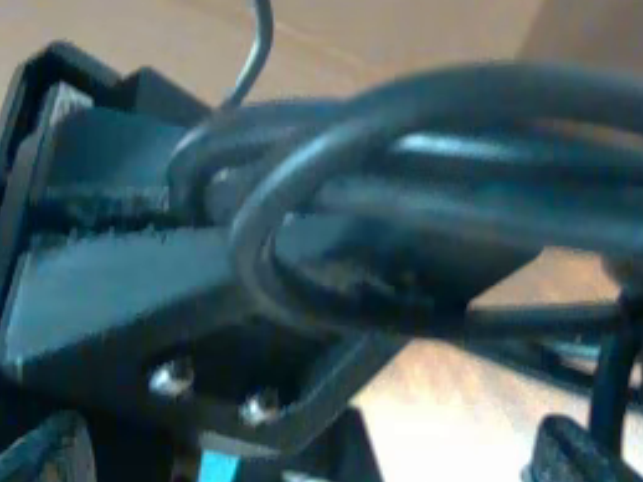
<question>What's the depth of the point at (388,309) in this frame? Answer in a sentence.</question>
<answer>Relative to the camera, the point at (388,309) sits at a depth of 12.1 centimeters.</answer>
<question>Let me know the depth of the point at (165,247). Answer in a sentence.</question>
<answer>The camera is separated from the point at (165,247) by 12.4 centimeters.</answer>
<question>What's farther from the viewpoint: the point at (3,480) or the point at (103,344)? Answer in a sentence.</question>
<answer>Comparing how far the point at (3,480) and the point at (103,344) are from the camera, the farther is the point at (103,344).</answer>
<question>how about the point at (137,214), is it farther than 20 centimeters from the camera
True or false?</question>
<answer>False.</answer>
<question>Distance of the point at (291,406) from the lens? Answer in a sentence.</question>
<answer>The depth of the point at (291,406) is 14.7 centimeters.</answer>
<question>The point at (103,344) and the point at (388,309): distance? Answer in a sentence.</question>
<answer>The distance from the point at (103,344) to the point at (388,309) is 4.3 centimeters.</answer>
